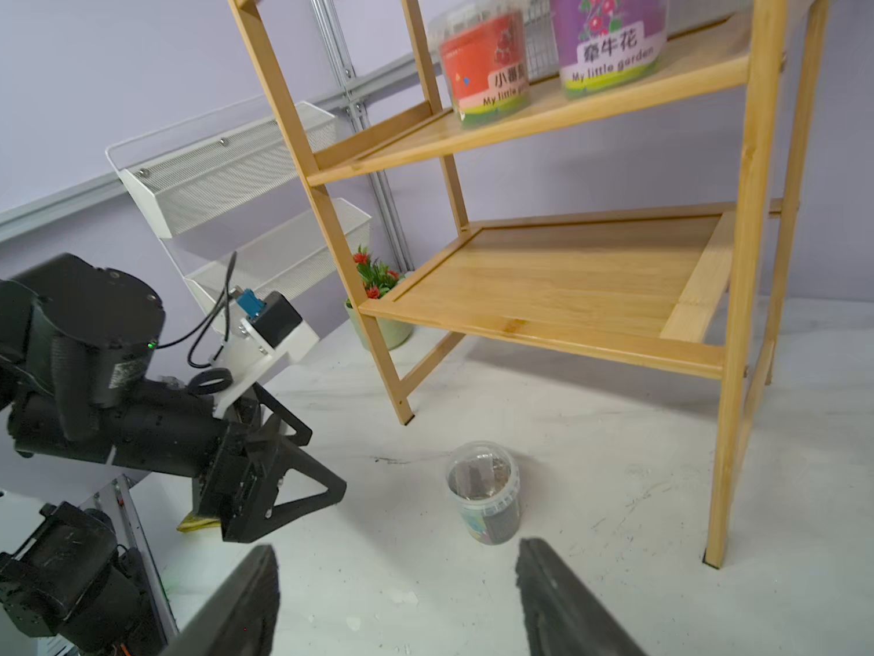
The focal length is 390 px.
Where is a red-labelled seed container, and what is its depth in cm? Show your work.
Position in the image: (477, 35)
Endpoints: (442, 63), (526, 63)
Apparent span = 526 - 442 = 84 px
Real span ~ 5.8 cm
Depth = focal length * real span / apparent span = 390 * 5.8 / 84 = 26.9 cm
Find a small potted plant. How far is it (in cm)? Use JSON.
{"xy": [380, 276], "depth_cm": 67.0}
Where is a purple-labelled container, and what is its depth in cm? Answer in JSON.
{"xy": [612, 35], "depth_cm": 20.6}
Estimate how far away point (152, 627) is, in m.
0.413
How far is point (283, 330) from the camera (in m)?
0.293
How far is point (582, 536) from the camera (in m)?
0.346
